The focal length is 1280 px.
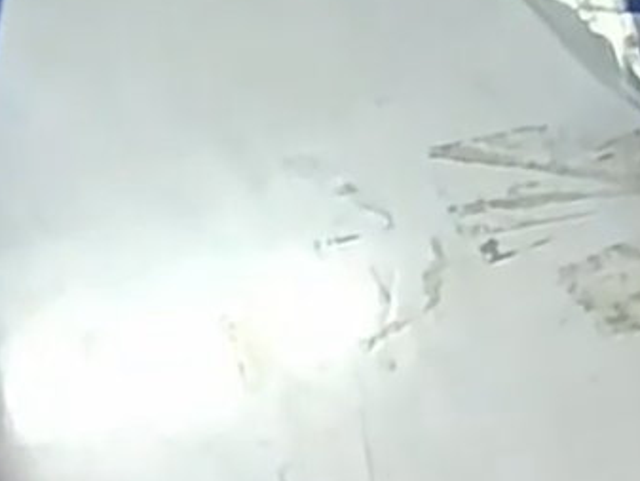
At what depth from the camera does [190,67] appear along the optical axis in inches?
19.86

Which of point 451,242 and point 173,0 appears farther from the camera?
point 173,0

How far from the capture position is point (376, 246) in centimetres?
45.4

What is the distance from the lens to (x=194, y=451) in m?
0.408

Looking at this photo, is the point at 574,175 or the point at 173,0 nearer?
the point at 574,175

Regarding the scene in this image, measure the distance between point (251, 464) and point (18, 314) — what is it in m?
0.100

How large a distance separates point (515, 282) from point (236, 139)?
0.119m

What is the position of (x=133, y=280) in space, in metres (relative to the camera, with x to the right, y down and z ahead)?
(-0.065, 0.014, 0.448)

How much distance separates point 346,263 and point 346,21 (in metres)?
0.121

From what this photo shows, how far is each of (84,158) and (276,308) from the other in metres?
0.100

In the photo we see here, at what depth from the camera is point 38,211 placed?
0.465m

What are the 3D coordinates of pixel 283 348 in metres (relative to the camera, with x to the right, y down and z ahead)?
(-0.012, 0.036, 0.429)

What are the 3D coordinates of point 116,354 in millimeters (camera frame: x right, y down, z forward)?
(-68, 38, 430)

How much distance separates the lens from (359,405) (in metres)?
0.416

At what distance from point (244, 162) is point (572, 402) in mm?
149

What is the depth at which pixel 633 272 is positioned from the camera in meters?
0.445

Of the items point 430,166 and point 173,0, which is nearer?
point 430,166

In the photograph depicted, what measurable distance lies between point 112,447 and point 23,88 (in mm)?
162

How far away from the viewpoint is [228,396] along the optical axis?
1.374ft

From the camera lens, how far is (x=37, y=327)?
1.432ft

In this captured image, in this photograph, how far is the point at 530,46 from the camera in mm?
511
